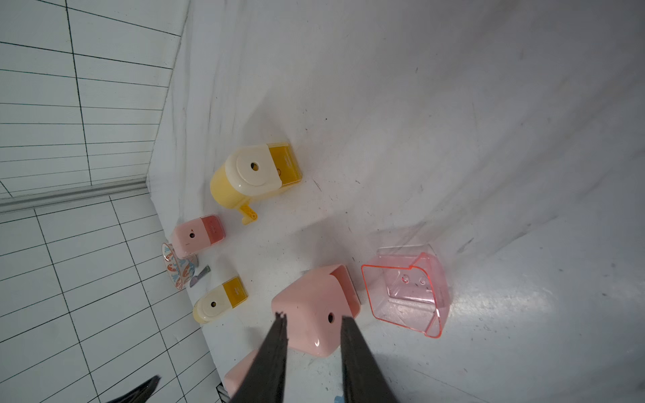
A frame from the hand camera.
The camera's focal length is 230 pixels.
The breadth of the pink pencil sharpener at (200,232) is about 54 millimetres.
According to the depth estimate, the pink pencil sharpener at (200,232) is 419 millimetres from the camera.
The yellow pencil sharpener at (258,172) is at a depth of 227 millimetres.
